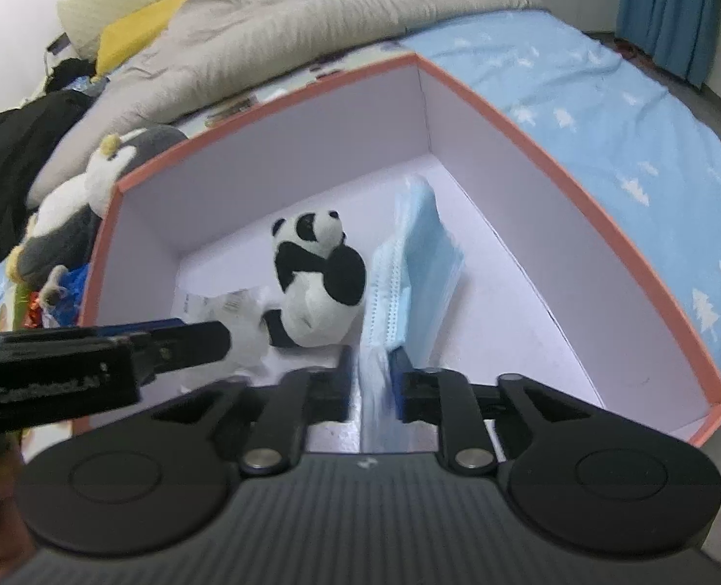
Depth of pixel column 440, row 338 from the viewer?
Around 25.5 cm.

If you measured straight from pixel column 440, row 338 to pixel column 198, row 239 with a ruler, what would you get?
Around 26.5 cm.

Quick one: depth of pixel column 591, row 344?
Around 19.4 cm.

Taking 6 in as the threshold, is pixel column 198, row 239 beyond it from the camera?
Yes.

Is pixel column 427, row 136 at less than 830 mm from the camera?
Yes.

